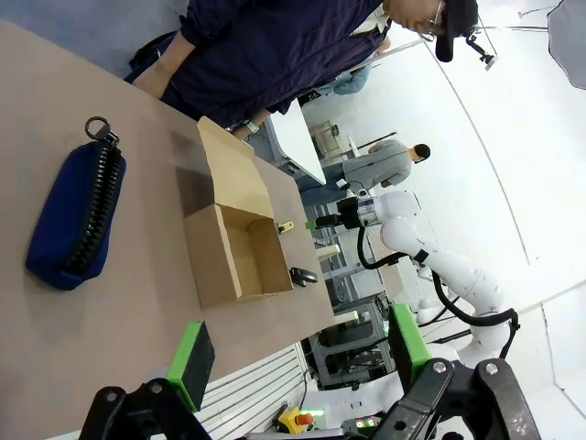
Which is closer to the camera if you compare the point at (93, 381) and the point at (539, 74)?
the point at (93, 381)
Which one is deeper in the image, the point at (48, 152) or the point at (509, 354)?
the point at (509, 354)
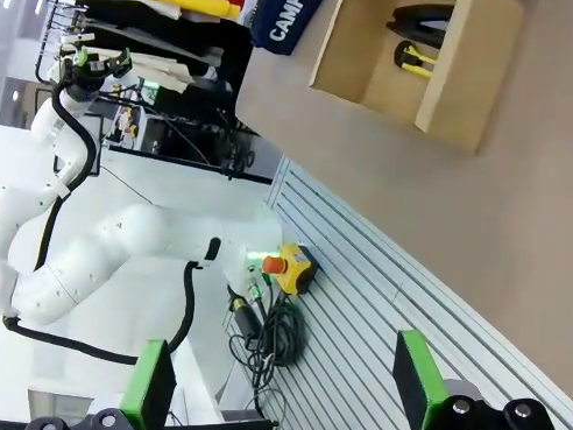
Which is closer to the camera if you compare the point at (125, 326) and the point at (69, 295)?
the point at (69, 295)
Which one is deeper in the image, the point at (423, 247) or the point at (367, 160)?
the point at (367, 160)
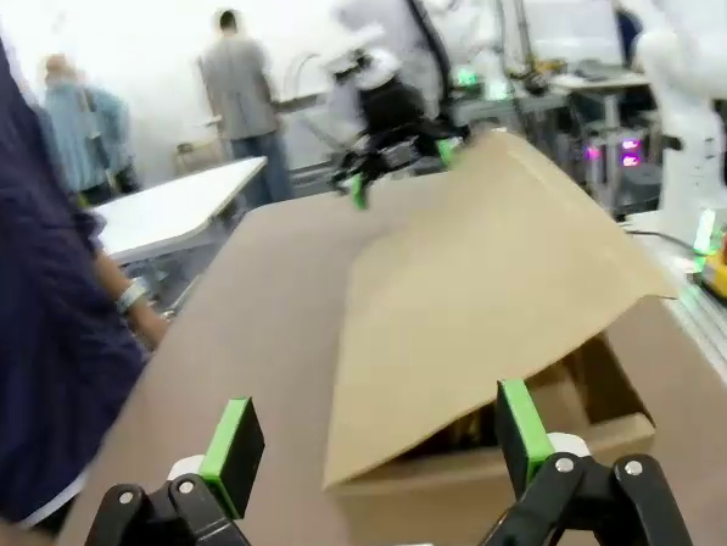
Which is closer to the camera if you compare the point at (35, 410) and the point at (570, 32)?
the point at (35, 410)
Which one is deeper in the image, the point at (579, 170) or the point at (253, 100)?
the point at (253, 100)
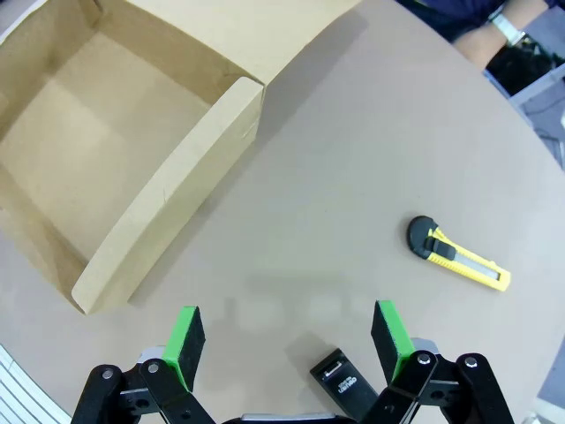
Which is closer to the camera if you compare the point at (207, 85) and the point at (221, 23)?
the point at (221, 23)
